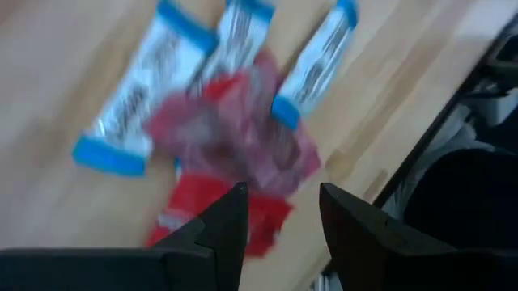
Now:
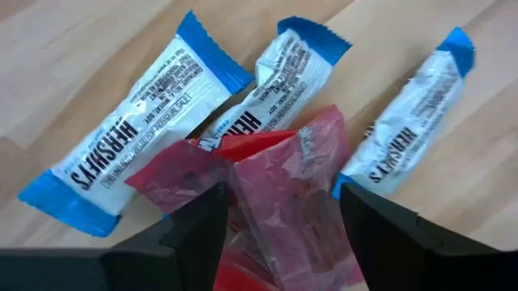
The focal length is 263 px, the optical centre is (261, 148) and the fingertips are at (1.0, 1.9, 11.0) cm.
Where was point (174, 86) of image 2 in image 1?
[166, 55]
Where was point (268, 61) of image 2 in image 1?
[224, 26]
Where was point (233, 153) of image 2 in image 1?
[216, 94]
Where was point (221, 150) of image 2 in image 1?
[209, 93]
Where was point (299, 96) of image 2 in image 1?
[251, 45]
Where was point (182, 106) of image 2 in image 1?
[175, 68]
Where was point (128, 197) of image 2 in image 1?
[151, 141]
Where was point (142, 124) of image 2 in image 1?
[150, 86]
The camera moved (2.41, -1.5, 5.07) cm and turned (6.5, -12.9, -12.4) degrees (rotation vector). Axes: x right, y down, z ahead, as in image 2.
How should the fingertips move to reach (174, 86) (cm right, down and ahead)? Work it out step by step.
In image 1: (166, 55)
Lens distortion: small
Without the rotation = (166, 55) rotated by (-6.5, 12.9, 12.4) degrees = (248, 80)
Shift in x = 248 - 174 = 74 px
Pixels from centre = 248 - 261 = -13 px
Depth = (focal length * move right - pixels from centre * move ahead) / shift = (263 * 2.41 - (-13) * 5.07) / 74 = (633.83 - (-65.91)) / 74 = 699.74 / 74 = 9.5 cm
Right of the camera = (x - centre x) * depth / focal length = (174 - 261) * 9.5 / 263 = -3.1 cm
Down from the camera = (y - centre y) * depth / focal length = (86 - 148) * 9.5 / 263 = -2.2 cm
Offset = (right, down, depth) - fingertips = (-3.1, -2.2, 9.5) - (1.0, 1.9, 11.0) = (-4.1, -4.1, -1.5) cm
Between the fingers? no
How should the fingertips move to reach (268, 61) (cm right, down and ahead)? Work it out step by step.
In image 1: (224, 26)
Lens distortion: small
Without the rotation = (224, 26) rotated by (-6.5, 12.9, 12.4) degrees = (306, 61)
Shift in x = 306 - 268 = 38 px
Pixels from centre = 306 - 261 = 45 px
Depth = (focal length * move right - pixels from centre * move ahead) / shift = (263 * 2.41 - 45 * 5.07) / 38 = (633.83 - 228.15) / 38 = 405.68 / 38 = 10.7 cm
Right of the camera = (x - centre x) * depth / focal length = (268 - 261) * 10.7 / 263 = 0.3 cm
Down from the camera = (y - centre y) * depth / focal length = (61 - 148) * 10.7 / 263 = -3.5 cm
Offset = (right, down, depth) - fingertips = (0.3, -3.5, 10.7) - (1.0, 1.9, 11.0) = (-0.7, -5.4, -0.3) cm
Between the fingers? no
